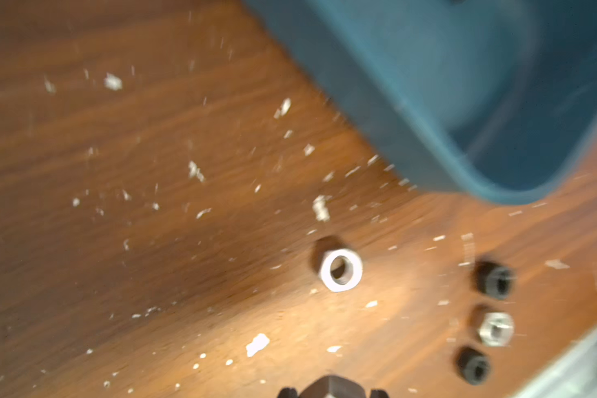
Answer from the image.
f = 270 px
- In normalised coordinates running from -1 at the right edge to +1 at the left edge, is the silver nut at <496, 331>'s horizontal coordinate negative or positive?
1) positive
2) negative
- 2)
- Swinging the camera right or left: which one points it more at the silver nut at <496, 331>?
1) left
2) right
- 2)
